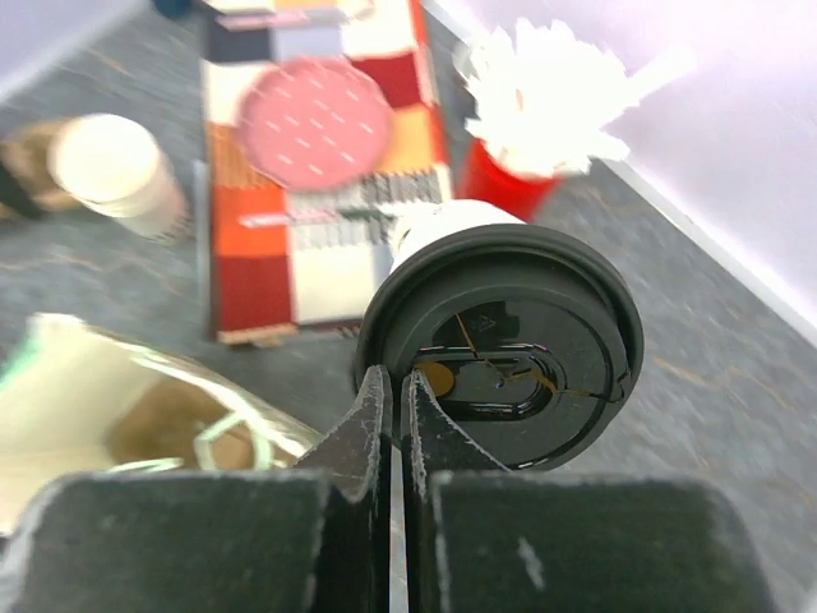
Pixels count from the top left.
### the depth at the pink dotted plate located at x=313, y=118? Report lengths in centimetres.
Looks like 64.9 centimetres.

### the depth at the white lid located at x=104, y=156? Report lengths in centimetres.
Looks like 47.1 centimetres.

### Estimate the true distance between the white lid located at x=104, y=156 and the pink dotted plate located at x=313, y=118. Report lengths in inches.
About 10.4 inches apart.

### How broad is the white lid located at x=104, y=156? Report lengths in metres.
0.096 metres

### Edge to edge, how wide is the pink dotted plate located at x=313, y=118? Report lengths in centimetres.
Close to 19.4 centimetres.

